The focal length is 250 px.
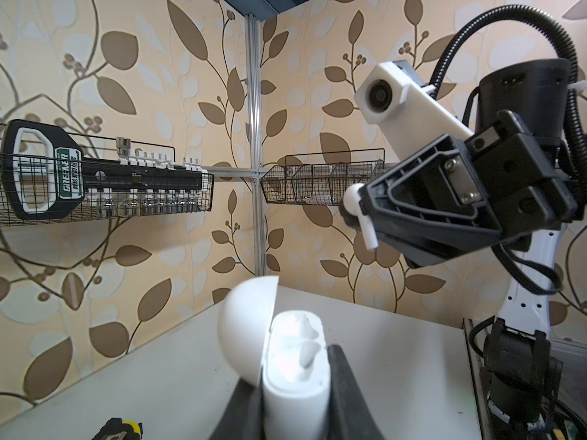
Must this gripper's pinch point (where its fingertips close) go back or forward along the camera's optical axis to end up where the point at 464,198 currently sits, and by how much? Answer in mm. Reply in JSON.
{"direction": "forward", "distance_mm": 47}

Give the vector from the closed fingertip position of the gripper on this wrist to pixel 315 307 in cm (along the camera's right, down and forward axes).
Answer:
(6.9, 20.8, 68.5)

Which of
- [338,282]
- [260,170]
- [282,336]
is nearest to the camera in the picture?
[282,336]

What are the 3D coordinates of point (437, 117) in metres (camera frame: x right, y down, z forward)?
(0.104, -0.069, 0.175)

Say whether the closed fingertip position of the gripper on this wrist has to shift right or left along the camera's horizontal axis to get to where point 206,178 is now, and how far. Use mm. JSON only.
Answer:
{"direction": "left", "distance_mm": 210}

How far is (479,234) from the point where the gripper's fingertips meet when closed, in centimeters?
11.4

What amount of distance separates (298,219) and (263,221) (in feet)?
0.539

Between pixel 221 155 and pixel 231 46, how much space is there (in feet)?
1.203

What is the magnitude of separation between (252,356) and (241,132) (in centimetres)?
94.3

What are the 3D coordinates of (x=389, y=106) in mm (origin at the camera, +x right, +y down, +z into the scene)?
(72, -80, 184)

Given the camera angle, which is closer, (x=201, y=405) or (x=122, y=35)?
(x=201, y=405)

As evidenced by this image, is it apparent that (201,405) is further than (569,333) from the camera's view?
No

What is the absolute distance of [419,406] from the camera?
1.416 ft

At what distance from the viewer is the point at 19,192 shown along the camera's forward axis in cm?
34.6

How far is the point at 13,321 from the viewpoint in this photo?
0.454 m

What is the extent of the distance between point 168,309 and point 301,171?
1.904 feet

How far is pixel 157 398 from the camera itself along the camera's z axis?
1.536 ft

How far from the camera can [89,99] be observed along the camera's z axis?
53.1 cm

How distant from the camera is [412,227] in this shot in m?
0.126

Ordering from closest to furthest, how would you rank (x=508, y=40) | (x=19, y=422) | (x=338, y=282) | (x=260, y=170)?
1. (x=19, y=422)
2. (x=508, y=40)
3. (x=338, y=282)
4. (x=260, y=170)

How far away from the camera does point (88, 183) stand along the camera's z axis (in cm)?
40.9

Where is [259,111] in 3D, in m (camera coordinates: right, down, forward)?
(-0.132, -0.398, 0.967)

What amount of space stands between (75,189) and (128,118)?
27.8 cm

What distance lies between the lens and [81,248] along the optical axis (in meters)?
0.534

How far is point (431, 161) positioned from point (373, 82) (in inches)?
3.10

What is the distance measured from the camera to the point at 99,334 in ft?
1.864

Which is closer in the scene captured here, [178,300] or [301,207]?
[178,300]
